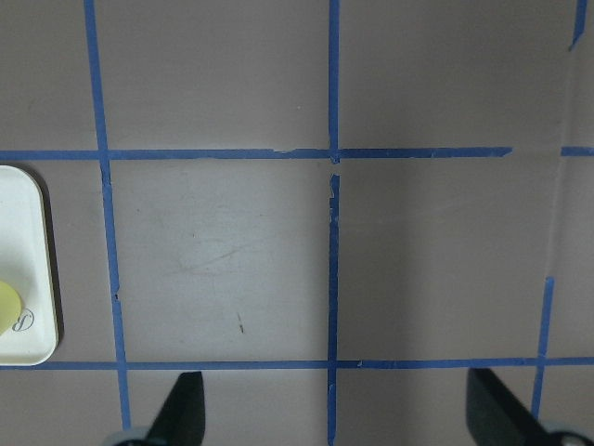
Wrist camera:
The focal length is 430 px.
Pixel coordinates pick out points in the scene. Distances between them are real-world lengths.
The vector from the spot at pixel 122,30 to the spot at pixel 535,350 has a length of 557 mm.
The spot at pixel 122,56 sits 419 mm from the camera.
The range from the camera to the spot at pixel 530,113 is 435 mm.
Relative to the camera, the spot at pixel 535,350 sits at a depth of 498 mm.
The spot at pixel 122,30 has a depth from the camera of 413 mm.
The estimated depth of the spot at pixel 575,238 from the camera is 467 mm.
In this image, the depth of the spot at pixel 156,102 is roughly 430 mm.
